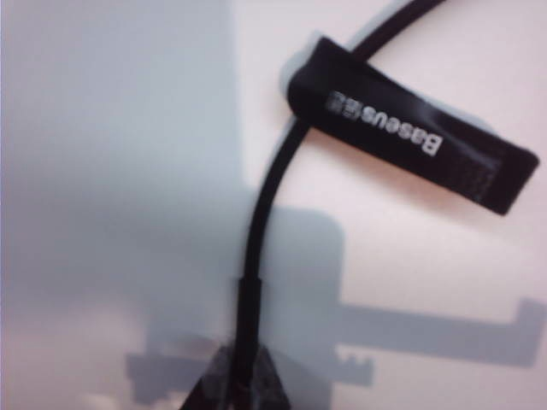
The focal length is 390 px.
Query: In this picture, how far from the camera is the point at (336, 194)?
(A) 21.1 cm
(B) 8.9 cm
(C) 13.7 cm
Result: (B)
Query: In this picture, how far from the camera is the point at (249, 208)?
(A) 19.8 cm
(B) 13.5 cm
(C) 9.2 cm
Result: (C)
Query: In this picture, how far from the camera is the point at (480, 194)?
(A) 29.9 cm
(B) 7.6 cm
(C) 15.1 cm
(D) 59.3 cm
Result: (B)
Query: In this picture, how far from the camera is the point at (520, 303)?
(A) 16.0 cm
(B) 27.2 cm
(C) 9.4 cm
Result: (C)
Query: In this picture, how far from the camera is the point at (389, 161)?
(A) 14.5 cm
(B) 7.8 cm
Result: (B)
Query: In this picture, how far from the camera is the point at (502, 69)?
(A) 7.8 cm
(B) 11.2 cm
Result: (A)
